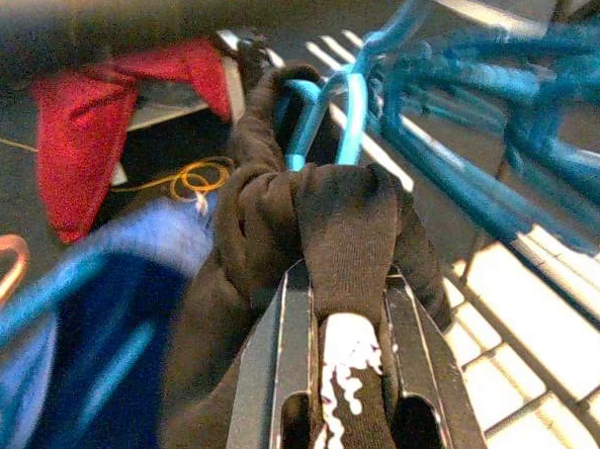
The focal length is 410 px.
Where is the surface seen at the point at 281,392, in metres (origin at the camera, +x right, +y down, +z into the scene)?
(-0.003, 0.026, 0.065)

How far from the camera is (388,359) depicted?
0.070 meters

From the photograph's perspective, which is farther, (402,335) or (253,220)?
(253,220)

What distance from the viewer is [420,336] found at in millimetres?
73

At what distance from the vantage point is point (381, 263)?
8.4cm

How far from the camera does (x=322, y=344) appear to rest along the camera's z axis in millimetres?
74

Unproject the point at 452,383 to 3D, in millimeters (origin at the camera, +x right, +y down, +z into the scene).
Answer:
(25, 26, 67)

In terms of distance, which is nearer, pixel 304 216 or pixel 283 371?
pixel 283 371

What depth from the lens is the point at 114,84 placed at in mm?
946

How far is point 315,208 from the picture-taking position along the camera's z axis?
9.7cm

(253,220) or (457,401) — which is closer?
(457,401)

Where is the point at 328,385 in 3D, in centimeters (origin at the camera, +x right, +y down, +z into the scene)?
(0.5, 2.7, 6.9)

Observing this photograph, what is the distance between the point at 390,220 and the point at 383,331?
0.026 meters

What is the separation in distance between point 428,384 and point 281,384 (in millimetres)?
23

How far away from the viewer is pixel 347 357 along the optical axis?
71 millimetres

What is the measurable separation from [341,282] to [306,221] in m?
0.020

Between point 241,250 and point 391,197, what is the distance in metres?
0.051

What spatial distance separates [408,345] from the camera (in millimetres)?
71

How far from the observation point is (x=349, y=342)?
0.073 metres
